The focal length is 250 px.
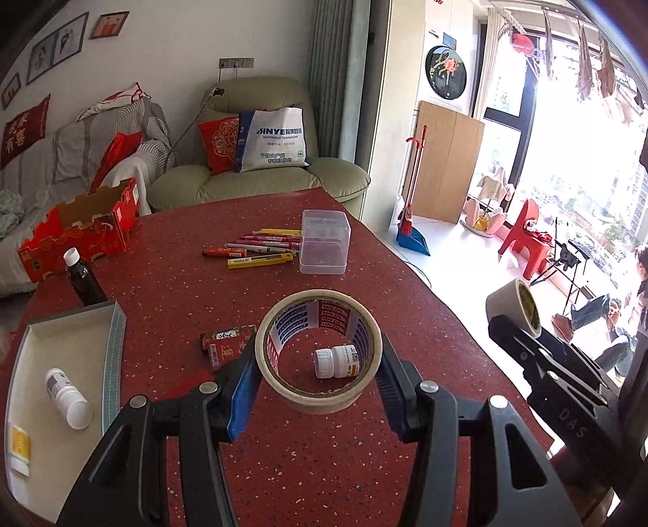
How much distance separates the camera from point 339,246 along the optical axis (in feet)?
1.148

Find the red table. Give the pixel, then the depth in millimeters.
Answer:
(182, 308), 295 millimeters

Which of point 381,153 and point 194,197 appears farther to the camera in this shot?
point 381,153

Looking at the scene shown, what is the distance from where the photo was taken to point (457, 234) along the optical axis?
1.838m

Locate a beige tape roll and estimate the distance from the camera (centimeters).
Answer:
(320, 399), 8.2 centimeters

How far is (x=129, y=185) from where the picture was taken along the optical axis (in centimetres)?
44.7

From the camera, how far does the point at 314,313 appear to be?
11.9 centimetres

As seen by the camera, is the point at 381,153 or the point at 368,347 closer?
the point at 368,347

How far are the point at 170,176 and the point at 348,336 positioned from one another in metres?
1.086

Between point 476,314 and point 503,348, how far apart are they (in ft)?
4.061

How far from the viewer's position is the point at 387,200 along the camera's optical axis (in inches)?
61.56

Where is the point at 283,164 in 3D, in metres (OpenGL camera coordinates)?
(-0.156, 0.517, -1.058)

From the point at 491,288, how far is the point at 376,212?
0.911 metres

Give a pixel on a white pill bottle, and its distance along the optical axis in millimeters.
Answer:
[336, 361], 226 millimeters

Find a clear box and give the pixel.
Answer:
[324, 243]

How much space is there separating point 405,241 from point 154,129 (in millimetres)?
1779

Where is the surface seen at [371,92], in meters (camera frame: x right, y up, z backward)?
(0.299, 1.026, -1.081)

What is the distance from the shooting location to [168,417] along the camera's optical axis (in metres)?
0.062

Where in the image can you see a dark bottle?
(83,278)

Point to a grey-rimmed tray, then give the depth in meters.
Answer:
(114, 357), 0.197 meters

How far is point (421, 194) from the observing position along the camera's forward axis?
1.808m

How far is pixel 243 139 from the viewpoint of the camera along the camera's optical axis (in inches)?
39.52

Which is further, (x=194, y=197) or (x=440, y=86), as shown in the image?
(x=440, y=86)
